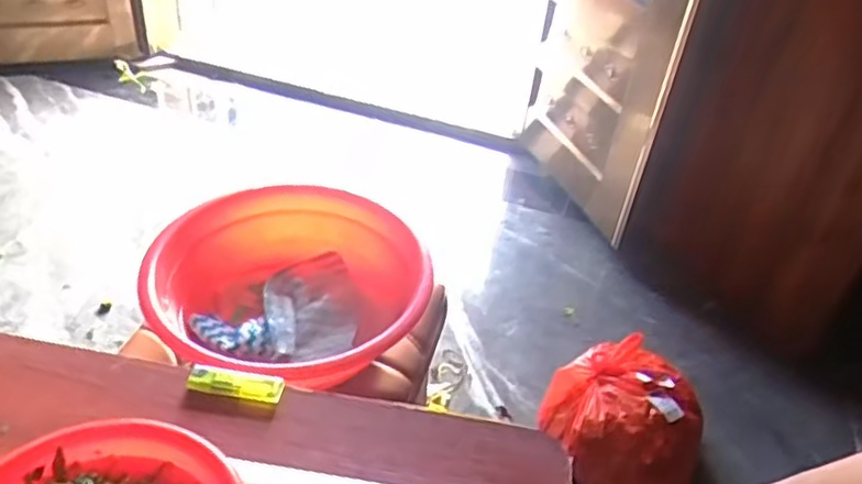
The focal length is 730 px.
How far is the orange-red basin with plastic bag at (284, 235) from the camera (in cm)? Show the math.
Endpoints: (137, 286), (434, 286)
Actual span ≈ 35.7 cm
Apparent span = 434 - 137 = 297 px
Depth = focal length × actual span / apparent span = 730 × 35.7 / 297 = 87.7 cm
